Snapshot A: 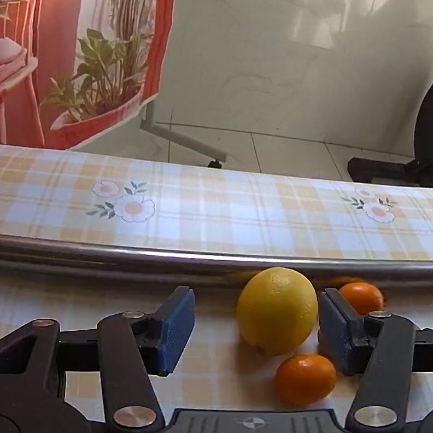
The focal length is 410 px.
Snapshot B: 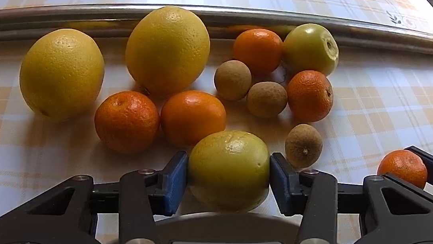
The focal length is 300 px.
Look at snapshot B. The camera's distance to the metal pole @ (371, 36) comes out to 0.28 metres.
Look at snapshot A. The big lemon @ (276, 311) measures 0.06 metres across.
